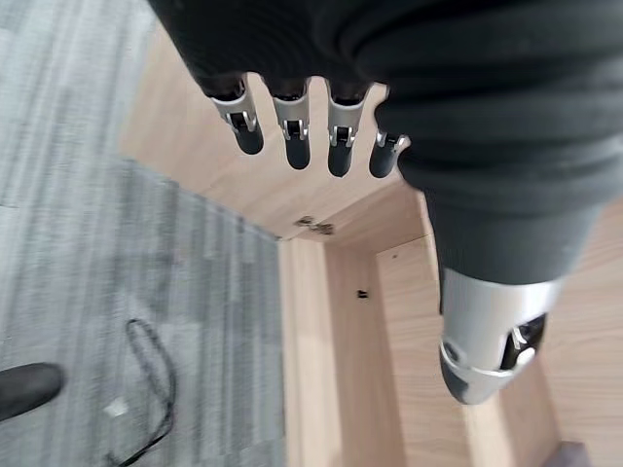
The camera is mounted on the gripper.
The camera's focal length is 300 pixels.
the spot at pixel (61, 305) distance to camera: 50.9 centimeters.
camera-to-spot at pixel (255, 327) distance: 72.7 centimeters.
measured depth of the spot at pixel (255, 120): 15.7 centimeters.
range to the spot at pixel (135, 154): 58.9 centimeters.
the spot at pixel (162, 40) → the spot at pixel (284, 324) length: 59.1 centimeters.
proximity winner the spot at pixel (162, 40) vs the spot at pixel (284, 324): The spot at pixel (162, 40).
